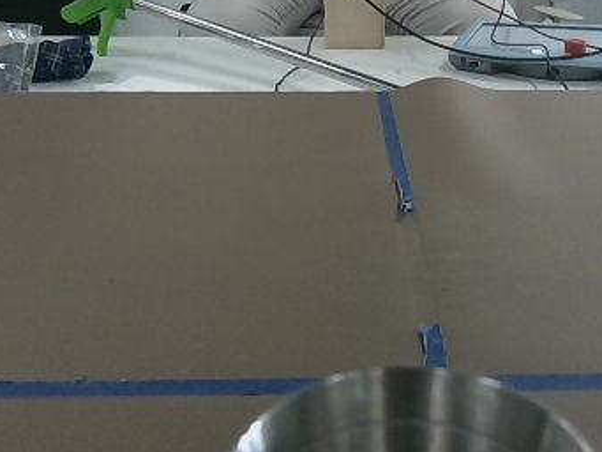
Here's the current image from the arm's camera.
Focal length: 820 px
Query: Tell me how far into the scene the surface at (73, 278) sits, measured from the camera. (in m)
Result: 0.382m
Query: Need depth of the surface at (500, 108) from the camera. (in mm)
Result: 587mm
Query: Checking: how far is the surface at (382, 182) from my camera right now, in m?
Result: 0.469m
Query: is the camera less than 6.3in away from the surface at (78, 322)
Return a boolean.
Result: false
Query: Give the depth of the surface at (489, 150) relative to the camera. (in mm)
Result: 511mm
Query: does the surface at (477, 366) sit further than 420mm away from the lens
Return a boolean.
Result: false
